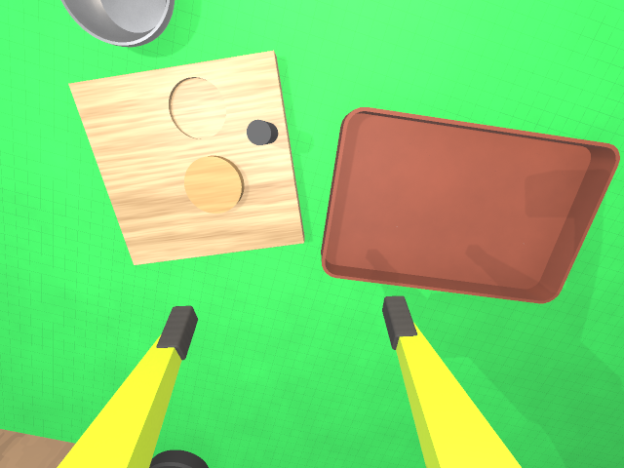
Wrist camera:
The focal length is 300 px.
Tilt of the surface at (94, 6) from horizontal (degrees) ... 46
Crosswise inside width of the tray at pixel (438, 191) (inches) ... 6.3
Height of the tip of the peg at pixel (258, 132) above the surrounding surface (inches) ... 1.9
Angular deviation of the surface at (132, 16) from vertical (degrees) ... 90
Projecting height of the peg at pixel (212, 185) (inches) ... 0.4
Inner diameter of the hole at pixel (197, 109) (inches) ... 2.0
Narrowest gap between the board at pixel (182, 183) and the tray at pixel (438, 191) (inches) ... 0.8
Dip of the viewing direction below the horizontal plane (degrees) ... 72
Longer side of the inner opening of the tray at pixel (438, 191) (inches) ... 9.8
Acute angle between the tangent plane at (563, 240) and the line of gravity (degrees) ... 1
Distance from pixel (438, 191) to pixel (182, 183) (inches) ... 10.1
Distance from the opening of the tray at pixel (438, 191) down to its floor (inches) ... 1.0
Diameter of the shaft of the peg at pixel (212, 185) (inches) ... 2.1
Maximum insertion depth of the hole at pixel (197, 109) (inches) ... 0.2
